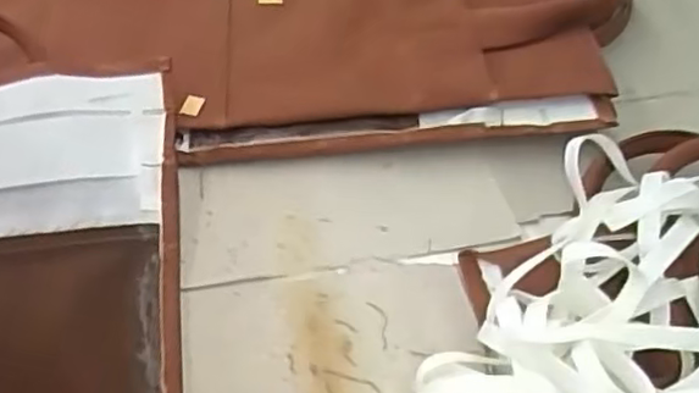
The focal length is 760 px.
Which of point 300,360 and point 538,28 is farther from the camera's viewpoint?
point 538,28

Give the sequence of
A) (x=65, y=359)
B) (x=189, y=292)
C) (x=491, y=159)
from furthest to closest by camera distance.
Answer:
1. (x=491, y=159)
2. (x=189, y=292)
3. (x=65, y=359)

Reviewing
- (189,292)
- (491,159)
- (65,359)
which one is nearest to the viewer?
(65,359)

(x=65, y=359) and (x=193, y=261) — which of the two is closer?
(x=65, y=359)

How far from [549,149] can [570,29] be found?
3.28 inches

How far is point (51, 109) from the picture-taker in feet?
1.26

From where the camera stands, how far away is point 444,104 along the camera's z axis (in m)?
0.41

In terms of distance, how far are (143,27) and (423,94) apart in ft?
0.63

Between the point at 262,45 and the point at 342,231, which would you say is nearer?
the point at 342,231

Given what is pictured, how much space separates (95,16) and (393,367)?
0.981 ft

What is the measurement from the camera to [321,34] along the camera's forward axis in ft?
1.43

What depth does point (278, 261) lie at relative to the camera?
0.38 meters

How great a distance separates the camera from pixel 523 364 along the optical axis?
286 mm

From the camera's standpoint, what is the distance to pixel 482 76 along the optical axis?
0.42 metres

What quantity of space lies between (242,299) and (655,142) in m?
0.23

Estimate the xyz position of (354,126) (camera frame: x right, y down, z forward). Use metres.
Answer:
(0.002, -0.038, 0.406)

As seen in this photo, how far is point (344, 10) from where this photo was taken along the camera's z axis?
0.45 metres

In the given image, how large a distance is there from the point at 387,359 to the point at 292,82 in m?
0.16

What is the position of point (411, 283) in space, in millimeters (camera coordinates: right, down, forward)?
(29, 41, 369)

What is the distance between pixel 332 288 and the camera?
1.199 feet

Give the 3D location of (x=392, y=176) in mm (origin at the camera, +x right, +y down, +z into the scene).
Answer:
(22, -11, 403)

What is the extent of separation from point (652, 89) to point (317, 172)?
20.5 centimetres

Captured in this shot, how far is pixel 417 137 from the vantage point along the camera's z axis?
408 mm
